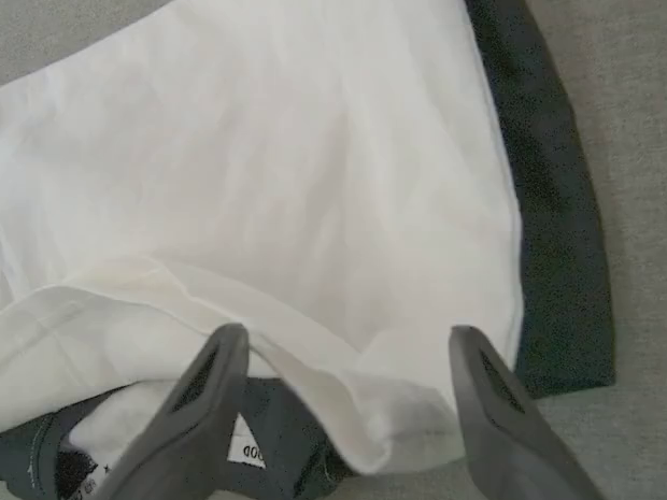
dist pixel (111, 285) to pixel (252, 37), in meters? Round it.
0.11
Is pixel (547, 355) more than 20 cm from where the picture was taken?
No.
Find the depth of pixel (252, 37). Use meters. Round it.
0.21
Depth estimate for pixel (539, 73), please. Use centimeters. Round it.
16
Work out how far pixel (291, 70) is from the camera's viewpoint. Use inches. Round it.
8
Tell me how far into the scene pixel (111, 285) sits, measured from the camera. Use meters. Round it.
0.19
